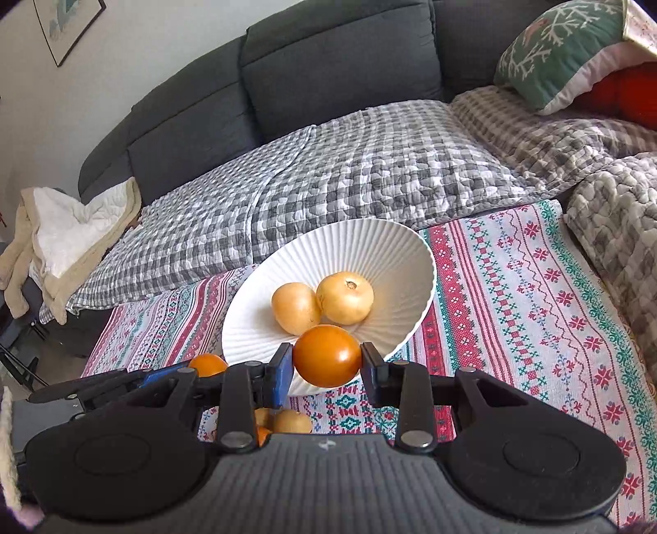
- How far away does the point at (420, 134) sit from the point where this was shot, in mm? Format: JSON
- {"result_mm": 429}
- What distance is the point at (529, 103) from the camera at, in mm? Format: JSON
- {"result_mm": 312}
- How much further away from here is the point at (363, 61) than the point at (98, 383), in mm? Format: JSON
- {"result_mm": 467}
